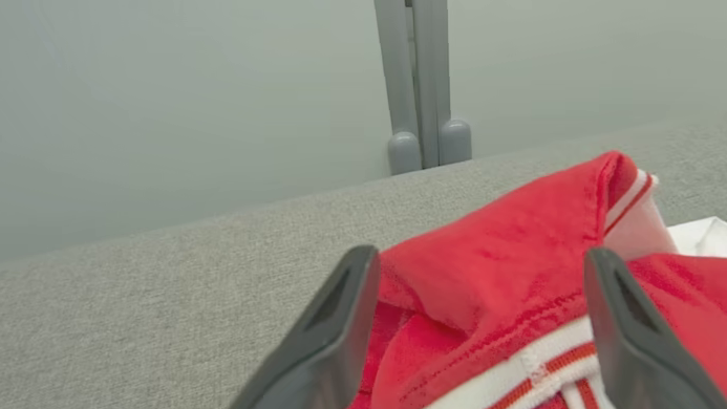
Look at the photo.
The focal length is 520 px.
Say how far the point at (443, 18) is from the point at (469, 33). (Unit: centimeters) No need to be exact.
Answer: roughly 4 centimetres
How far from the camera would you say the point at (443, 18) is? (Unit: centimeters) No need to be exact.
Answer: roughly 56 centimetres
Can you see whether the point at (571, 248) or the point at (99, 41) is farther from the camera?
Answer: the point at (99, 41)
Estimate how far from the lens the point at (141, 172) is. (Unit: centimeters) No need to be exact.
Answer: roughly 60 centimetres
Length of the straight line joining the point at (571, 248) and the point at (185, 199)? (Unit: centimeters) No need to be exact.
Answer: roughly 56 centimetres
